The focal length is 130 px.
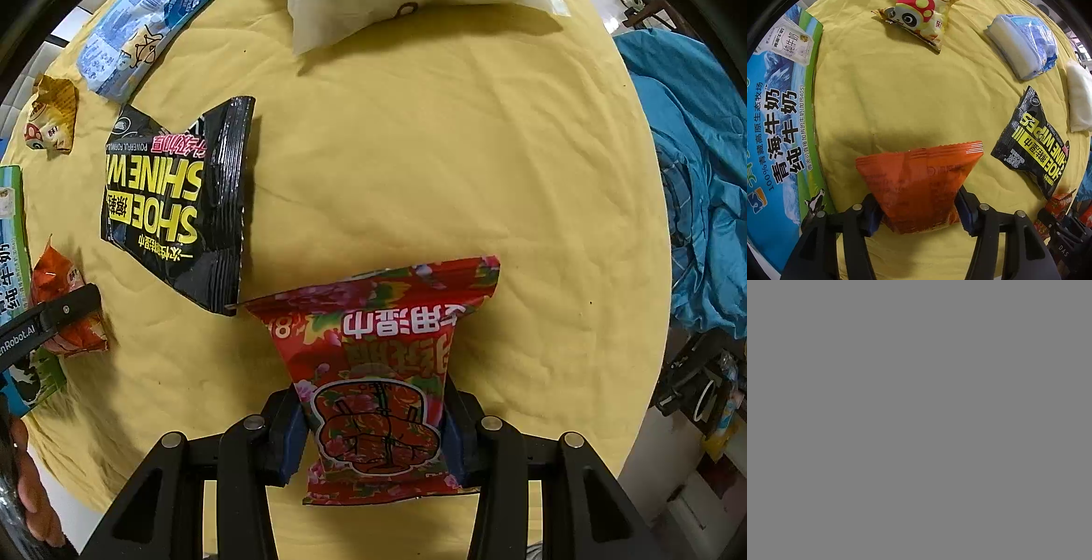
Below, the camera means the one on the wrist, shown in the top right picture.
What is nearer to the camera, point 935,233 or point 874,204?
point 874,204

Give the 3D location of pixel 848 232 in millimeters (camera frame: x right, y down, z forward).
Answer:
(-36, 43, 48)

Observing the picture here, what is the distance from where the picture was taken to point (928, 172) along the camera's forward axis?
7.1cm

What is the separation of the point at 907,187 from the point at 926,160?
0.062ft

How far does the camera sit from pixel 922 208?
80mm

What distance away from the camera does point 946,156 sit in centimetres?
7.1

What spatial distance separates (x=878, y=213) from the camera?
0.255 ft

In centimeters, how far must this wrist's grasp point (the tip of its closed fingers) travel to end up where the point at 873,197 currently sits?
5.7

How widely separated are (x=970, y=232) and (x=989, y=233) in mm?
16

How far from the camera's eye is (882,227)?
10.3 cm

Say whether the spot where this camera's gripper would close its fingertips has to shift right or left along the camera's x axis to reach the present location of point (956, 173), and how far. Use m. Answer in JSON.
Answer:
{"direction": "right", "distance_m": 0.021}

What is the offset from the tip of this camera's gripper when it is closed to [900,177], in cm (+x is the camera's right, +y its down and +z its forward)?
(-1.1, -1.8, -6.0)

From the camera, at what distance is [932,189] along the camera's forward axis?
75 mm

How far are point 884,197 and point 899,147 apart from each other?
48mm

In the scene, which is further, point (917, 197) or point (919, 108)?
point (919, 108)

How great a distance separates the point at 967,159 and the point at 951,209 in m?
0.04

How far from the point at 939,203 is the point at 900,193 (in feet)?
0.09

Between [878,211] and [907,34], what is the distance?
16.5 centimetres

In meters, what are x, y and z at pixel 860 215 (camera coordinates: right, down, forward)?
(-0.035, 0.041, 0.064)

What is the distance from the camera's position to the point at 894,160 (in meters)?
0.07

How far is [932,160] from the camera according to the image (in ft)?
0.23

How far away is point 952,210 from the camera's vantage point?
0.09m

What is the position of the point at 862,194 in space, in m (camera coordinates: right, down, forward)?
(-0.053, 0.044, 0.106)

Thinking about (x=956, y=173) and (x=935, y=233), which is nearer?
(x=956, y=173)

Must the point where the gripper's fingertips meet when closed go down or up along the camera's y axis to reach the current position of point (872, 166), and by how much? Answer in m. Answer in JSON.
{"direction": "up", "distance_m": 0.023}
